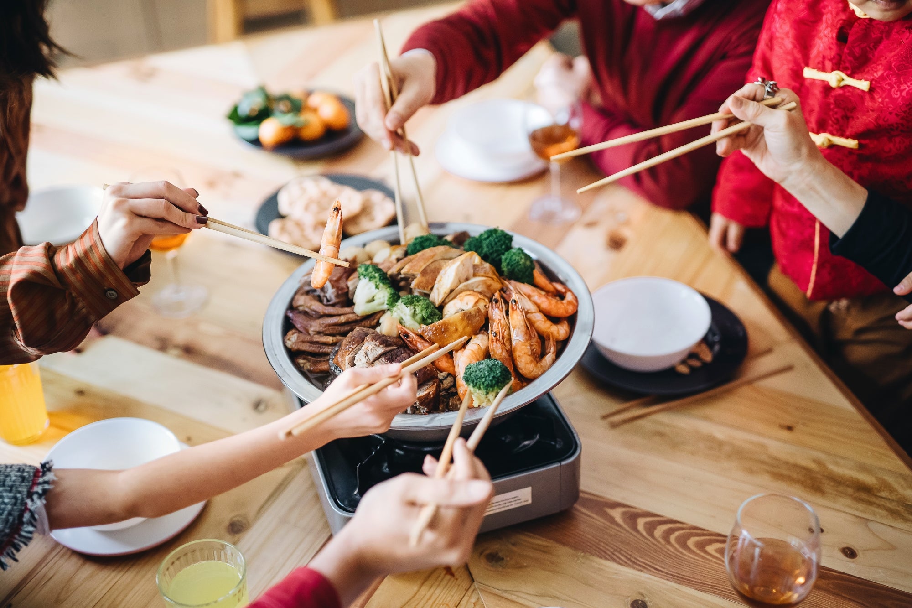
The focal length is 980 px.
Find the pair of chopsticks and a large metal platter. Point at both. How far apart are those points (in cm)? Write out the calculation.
Pair of chopsticks: at (263, 238), depth ≈ 96.3 cm
Large metal platter: at (437, 420), depth ≈ 90.3 cm
Offset in the image plane ≈ 24.2 cm
Depth offset = 96.3 - 90.3 = 6.0 cm
Distance = √(offset in the image plane² + depth offset²) = √(24.2² + 6.0²) = 24.9 cm
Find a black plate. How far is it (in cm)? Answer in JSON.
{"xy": [675, 381], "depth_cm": 113.1}
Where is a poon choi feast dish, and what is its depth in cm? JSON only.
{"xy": [429, 314], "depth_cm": 98.9}
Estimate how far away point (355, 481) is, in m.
0.977
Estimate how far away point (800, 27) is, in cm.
113.3
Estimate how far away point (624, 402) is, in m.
1.129
